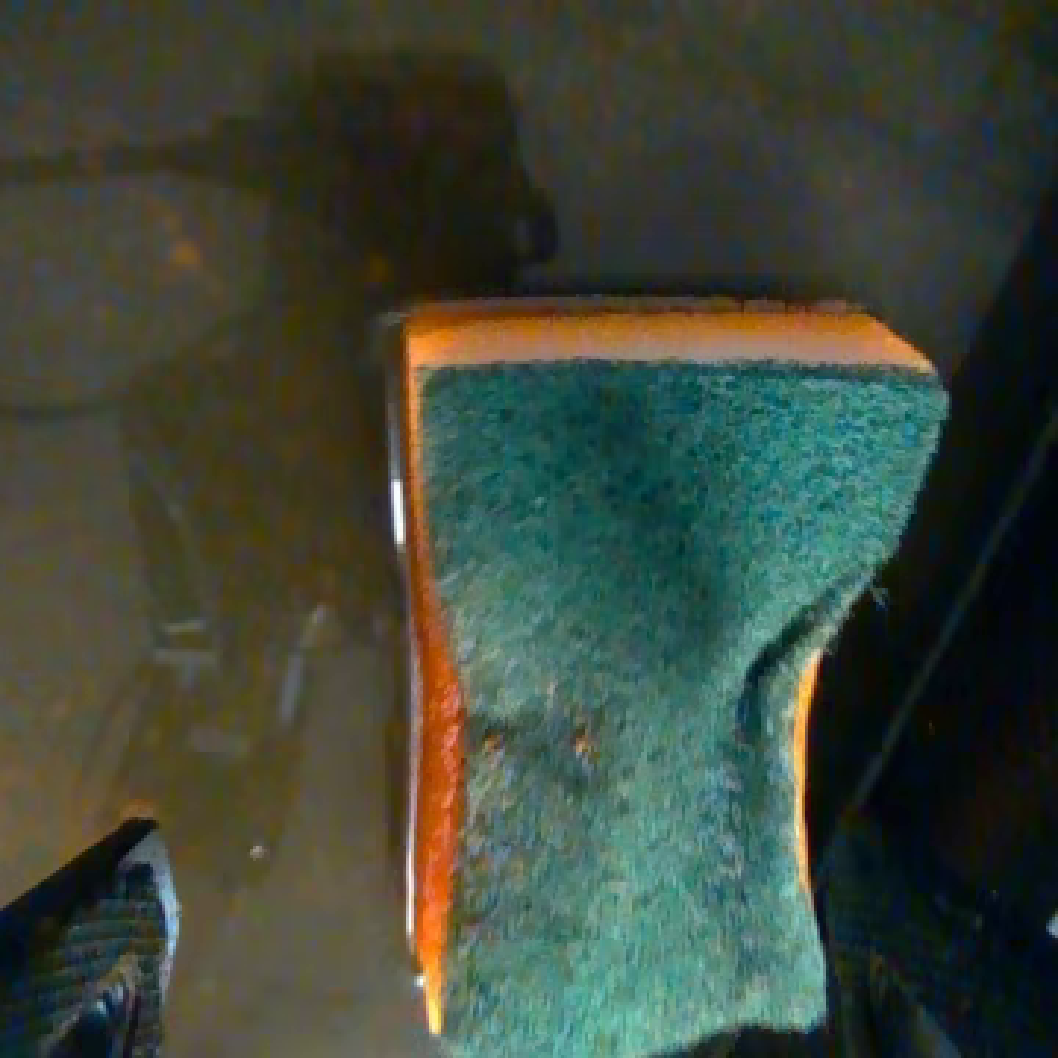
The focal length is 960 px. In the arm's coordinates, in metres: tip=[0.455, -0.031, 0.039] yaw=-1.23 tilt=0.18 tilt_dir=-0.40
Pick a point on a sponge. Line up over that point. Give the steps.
Sponge: at (639, 648)
Going straight down, the gripper lands at: (485, 783)
Offset right in the picture: about 0.016 m
Offset up in the picture: about 0.016 m
Picture right, in the arm's axes = (cos(yaw), sin(yaw)) = (cos(-1.23), sin(-1.23)) = (0.334, -0.942)
Picture up, in the arm's axes = (-sin(yaw), cos(yaw)) = (0.942, 0.334)
Move = offset right * picture right + offset up * picture up = 0.016 * (0.334, -0.942) + 0.016 * (0.942, 0.334) = (0.020, -0.010) m
Goal = tip + move = (0.455, -0.031) + (0.020, -0.010) = (0.475, -0.041) m
Distance to move = sqrt(0.020^2 + (-0.010)^2) = 0.022 m
Lined up already (within 0.02 m)? 0.022 >= 0.02, so no
